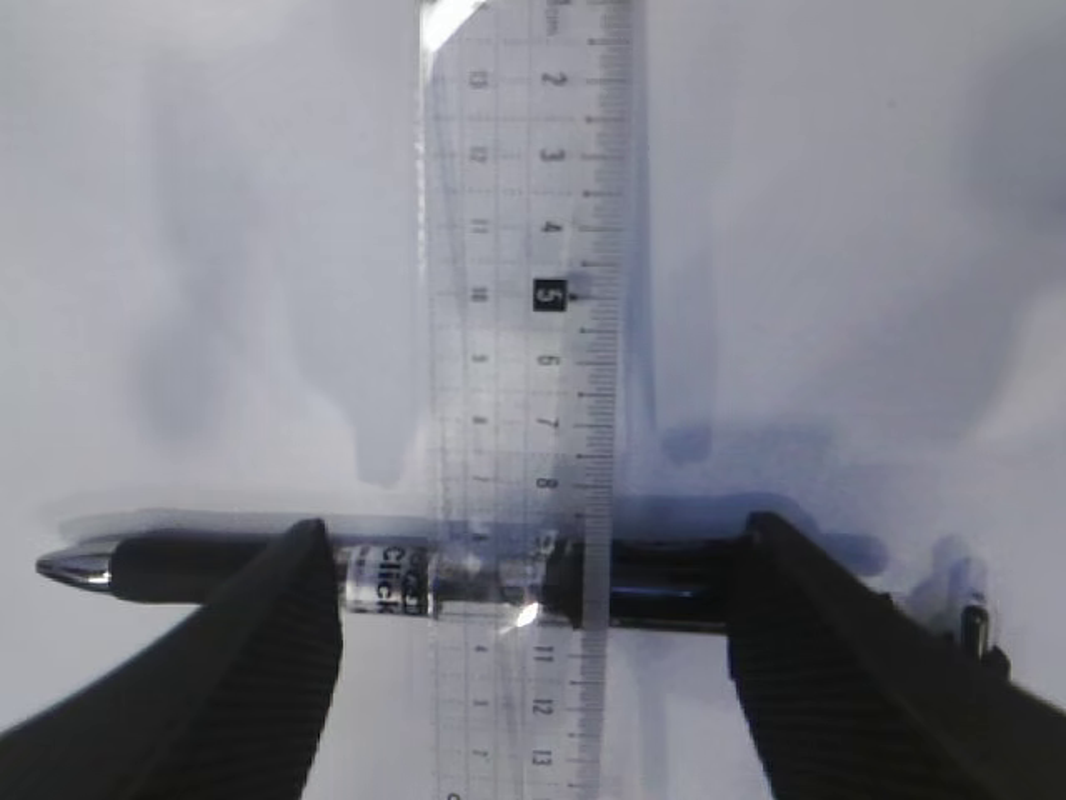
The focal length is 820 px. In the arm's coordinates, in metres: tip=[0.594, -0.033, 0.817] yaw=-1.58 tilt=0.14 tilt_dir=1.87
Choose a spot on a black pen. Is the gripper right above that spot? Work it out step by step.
Black pen: pixel (215, 565)
Where the gripper would land: (537, 490)
Gap right in the picture ≈ -0.056 m
Gap up in the picture ≈ -0.019 m
Picture right, in the arm's axes = (cos(yaw), sin(yaw)) = (cos(-1.58), sin(-1.58)) = (-0.009, -1.000)
Picture up, in the arm's axes = (-sin(yaw), cos(yaw)) = (1.000, -0.009)
Move = gap right · picture right + gap up · picture up = -0.056 · (-0.009, -1.000) + (-0.019) · (1.000, -0.009) = (-0.018, 0.056) m
Target = tip + move = (0.594, -0.033) + (-0.018, 0.056) = (0.576, 0.023) m
Length of the move = √((-0.018)² + 0.056²) = 0.059 m
Lined up (within 0.02 m)? 0.059 ≥ 0.02, so no
